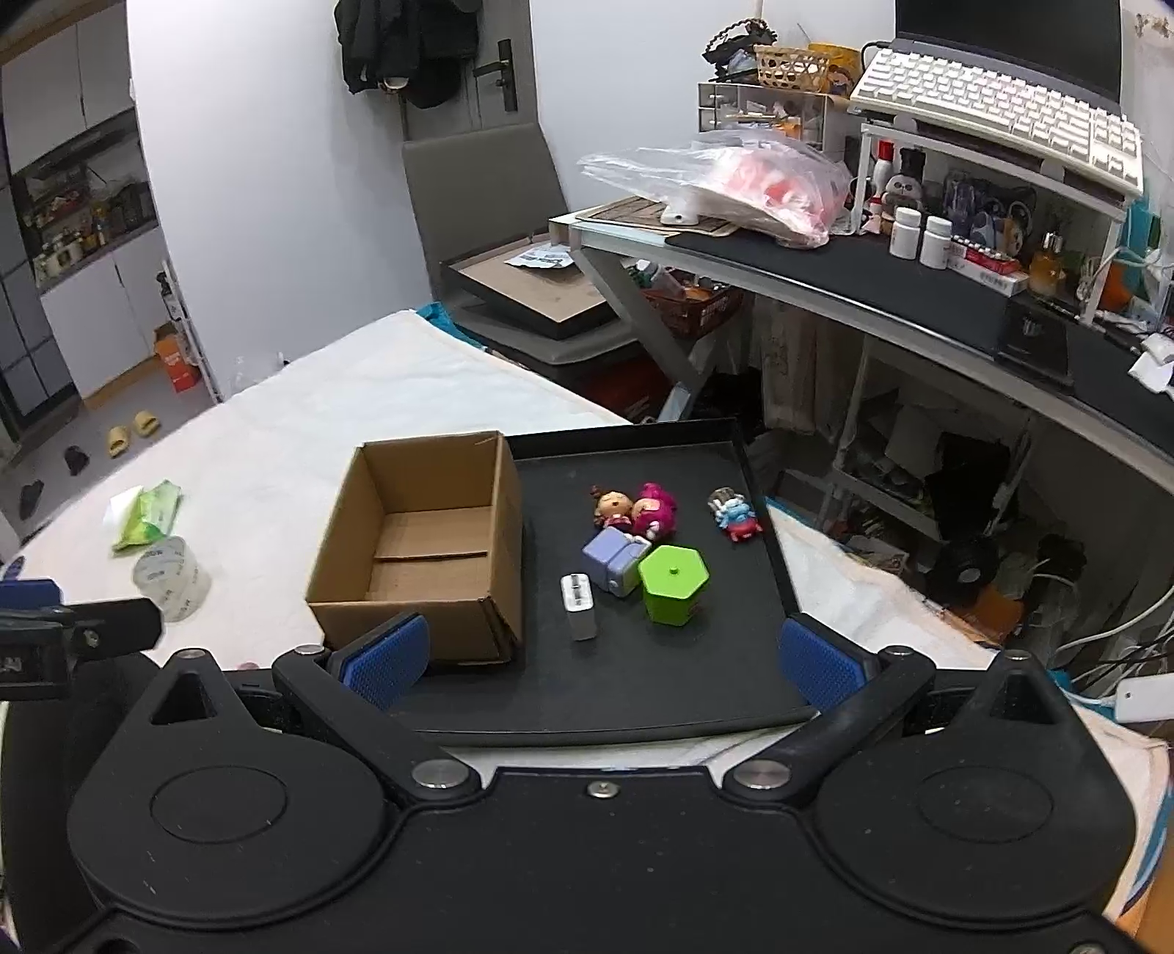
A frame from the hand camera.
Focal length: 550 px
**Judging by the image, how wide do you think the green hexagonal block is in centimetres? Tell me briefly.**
Around 4.8 cm across.

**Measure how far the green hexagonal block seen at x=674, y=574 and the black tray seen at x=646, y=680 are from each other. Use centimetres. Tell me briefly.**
Looks like 8.9 cm.

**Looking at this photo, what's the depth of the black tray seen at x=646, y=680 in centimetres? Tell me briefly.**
I'd estimate 41.6 cm.

